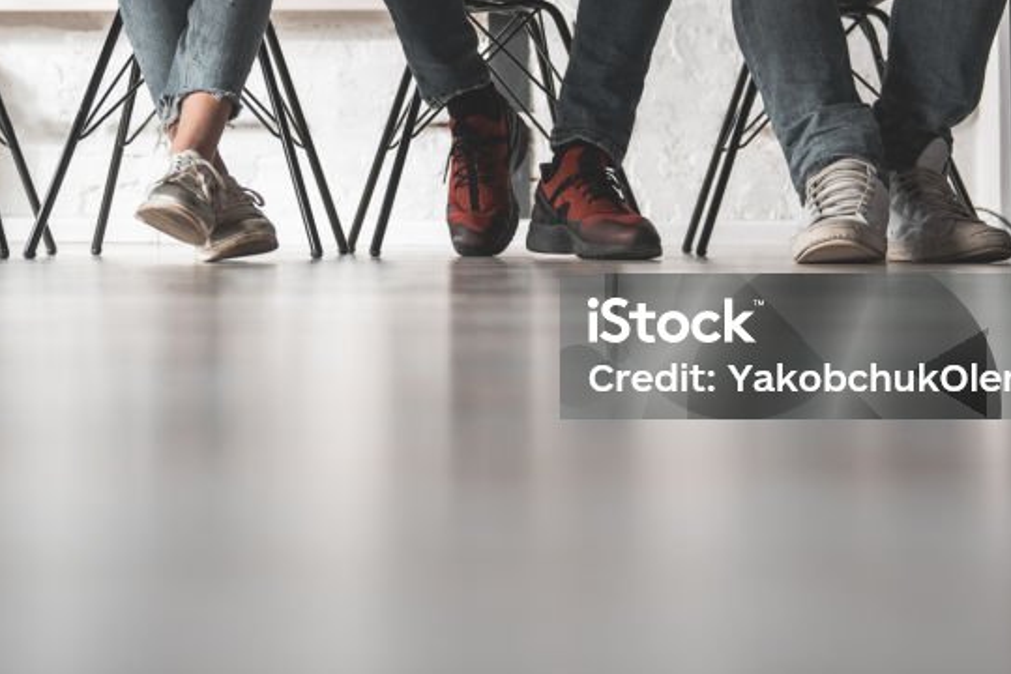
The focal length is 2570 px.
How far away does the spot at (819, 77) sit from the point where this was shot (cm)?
313

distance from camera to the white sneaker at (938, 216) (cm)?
319

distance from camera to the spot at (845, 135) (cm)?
308

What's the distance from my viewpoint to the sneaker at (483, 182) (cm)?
350

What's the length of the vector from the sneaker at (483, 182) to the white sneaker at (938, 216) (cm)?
63

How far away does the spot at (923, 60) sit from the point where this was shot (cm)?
323

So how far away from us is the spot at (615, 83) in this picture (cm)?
335

